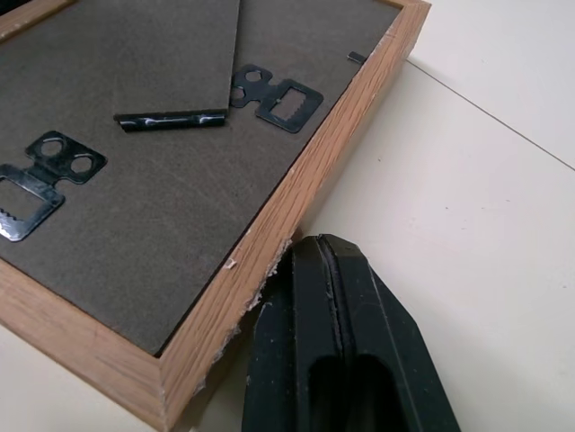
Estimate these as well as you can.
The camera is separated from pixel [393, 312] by 6.6 centimetres.
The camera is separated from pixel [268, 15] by 13.1 centimetres.
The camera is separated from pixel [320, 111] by 10.9 centimetres.
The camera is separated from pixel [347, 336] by 6.0 centimetres.
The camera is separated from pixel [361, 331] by 6.0 centimetres.
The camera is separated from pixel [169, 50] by 11.7 centimetres.
